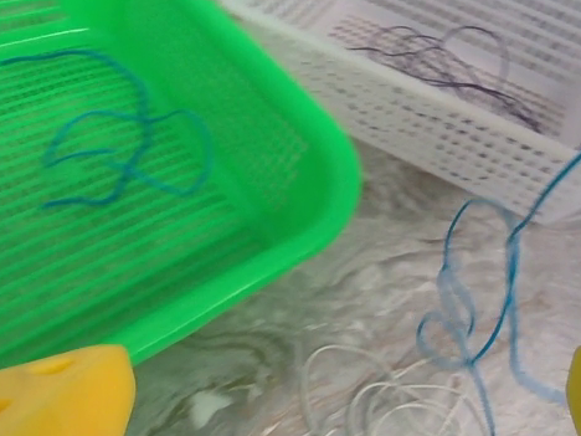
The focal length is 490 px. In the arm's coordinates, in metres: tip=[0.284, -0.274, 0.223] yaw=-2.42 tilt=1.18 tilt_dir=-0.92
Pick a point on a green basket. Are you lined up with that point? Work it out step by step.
Green basket: at (40, 282)
Where the gripper would land if lowered vertically: below the image
Error right in the image: about -0.155 m
Error up in the image: about 0.115 m
Image right, in the arm's axes = (cos(yaw), sin(yaw)) = (cos(-2.42), sin(-2.42)) = (-0.751, -0.661)
Image up, in the arm's axes = (-sin(yaw), cos(yaw)) = (0.661, -0.751)
Move = error right * image right + error up * image up = -0.155 * (-0.751, -0.661) + 0.115 * (0.661, -0.751) = (0.192, 0.016) m
New position = tip + move = (0.284, -0.274) + (0.192, 0.016) = (0.476, -0.258) m
Distance to move = sqrt(0.192^2 + 0.016^2) = 0.193 m
Lined up (within 0.02 m)? 0.193 >= 0.02, so no
